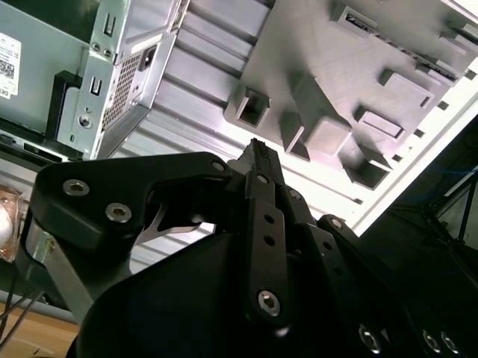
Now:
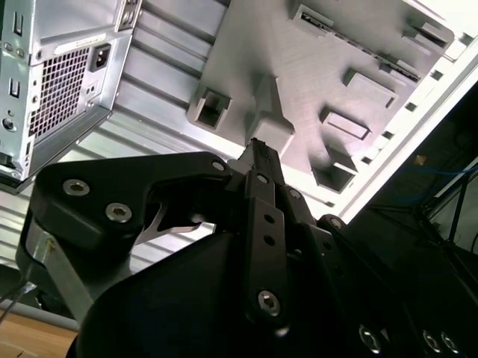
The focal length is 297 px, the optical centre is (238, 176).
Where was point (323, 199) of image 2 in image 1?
[352, 196]
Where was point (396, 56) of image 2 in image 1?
[433, 56]
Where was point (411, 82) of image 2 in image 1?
[449, 81]
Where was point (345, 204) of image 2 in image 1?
[373, 201]
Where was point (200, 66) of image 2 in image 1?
[240, 66]
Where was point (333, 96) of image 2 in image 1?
[369, 95]
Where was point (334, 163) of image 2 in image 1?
[370, 161]
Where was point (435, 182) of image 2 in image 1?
[444, 181]
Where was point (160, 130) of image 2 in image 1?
[197, 128]
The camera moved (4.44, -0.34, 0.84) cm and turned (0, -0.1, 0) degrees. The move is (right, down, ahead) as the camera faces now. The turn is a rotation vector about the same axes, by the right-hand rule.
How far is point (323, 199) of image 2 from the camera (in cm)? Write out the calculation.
In image 1: (352, 196)
Lens distortion: small
Corrected for the turn = (352, 196) rotated by (0, 0.1, 0) degrees = (353, 196)
Disparity in x = 353 − 323 = 30 px
Pixels from centre = 353 − 238 = 115 px
Depth = (focal length × move right − pixels from centre × move ahead) ÷ disparity = (297 × 4.44 − 115 × 0.84) ÷ 30 = (1318.68 − 96.6) ÷ 30 = 1222.08 ÷ 30 = 40.7 cm
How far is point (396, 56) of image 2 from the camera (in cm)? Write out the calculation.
In image 1: (433, 56)
Lens distortion: small
Corrected for the turn = (433, 56) rotated by (0, 0.1, 0) degrees = (434, 56)
Disparity in x = 434 − 396 = 38 px
Pixels from centre = 434 − 238 = 196 px
Depth = (focal length × move right − pixels from centre × move ahead) ÷ disparity = (297 × 4.44 − 196 × 0.84) ÷ 38 = (1318.68 − 164.64) ÷ 38 = 1154.04 ÷ 38 = 30.4 cm
